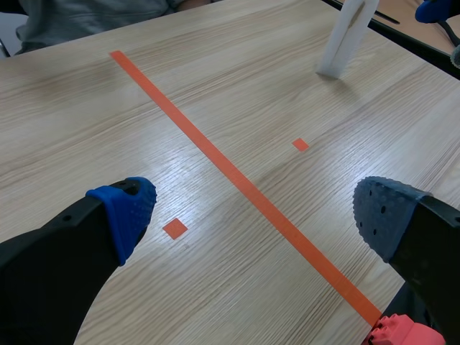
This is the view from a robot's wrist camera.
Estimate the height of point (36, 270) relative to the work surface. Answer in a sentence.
Its height is 22.5 cm.
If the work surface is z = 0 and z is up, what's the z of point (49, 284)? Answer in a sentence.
It's 22.0 cm up.
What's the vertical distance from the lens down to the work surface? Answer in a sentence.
The camera is at 29.6 cm.
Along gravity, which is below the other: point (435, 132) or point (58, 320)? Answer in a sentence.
It's point (435, 132).
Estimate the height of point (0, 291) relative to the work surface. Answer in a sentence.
Its height is 23.1 cm.
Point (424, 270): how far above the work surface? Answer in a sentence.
It's 21.7 cm up.
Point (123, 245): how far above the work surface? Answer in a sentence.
Its height is 19.8 cm.
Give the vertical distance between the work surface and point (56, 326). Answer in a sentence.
Its height is 21.1 cm.
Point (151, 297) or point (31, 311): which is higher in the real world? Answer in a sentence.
Point (31, 311) is higher.
